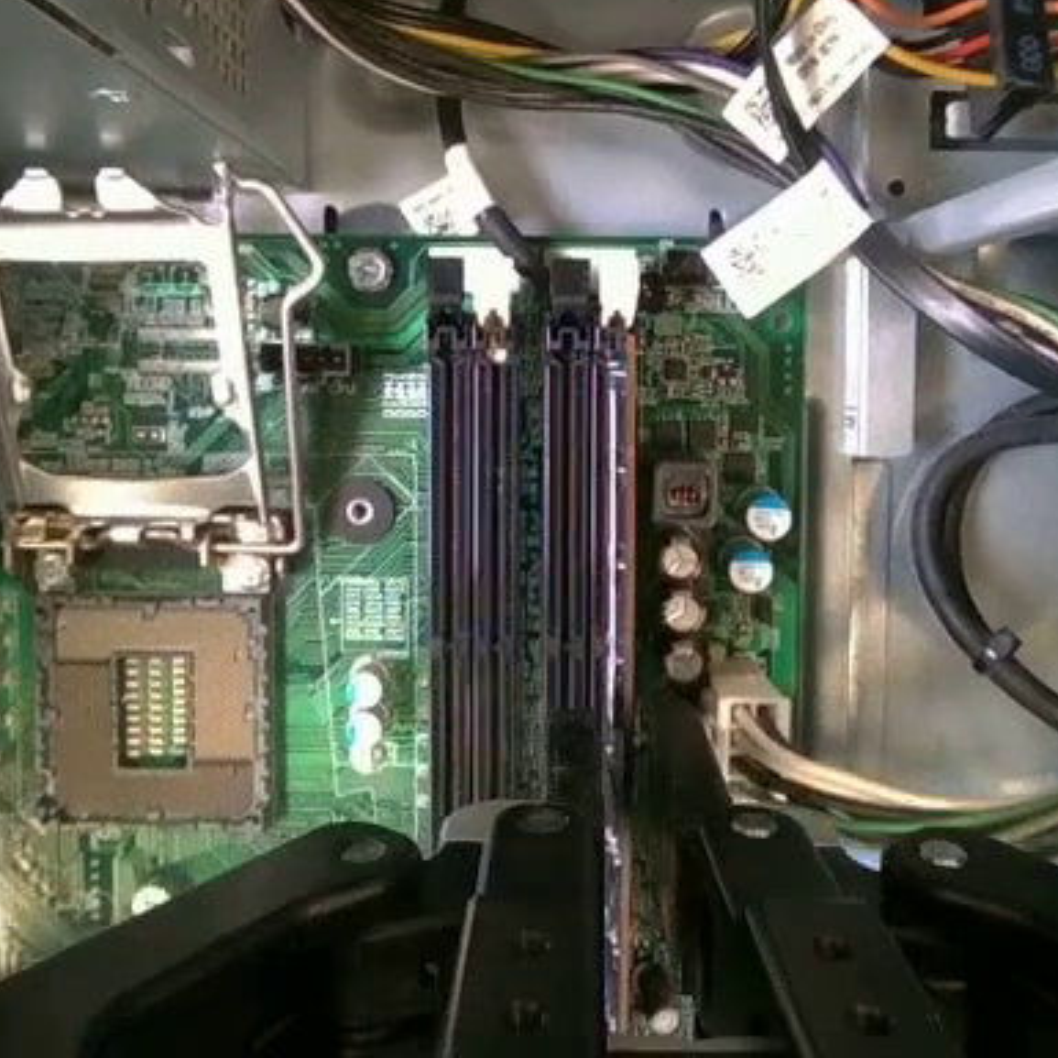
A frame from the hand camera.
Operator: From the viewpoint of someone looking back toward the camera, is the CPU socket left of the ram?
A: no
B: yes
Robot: A: no
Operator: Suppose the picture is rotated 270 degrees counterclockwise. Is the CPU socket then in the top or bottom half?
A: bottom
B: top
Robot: B: top
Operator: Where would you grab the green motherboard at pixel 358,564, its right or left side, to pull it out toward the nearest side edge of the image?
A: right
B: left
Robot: B: left
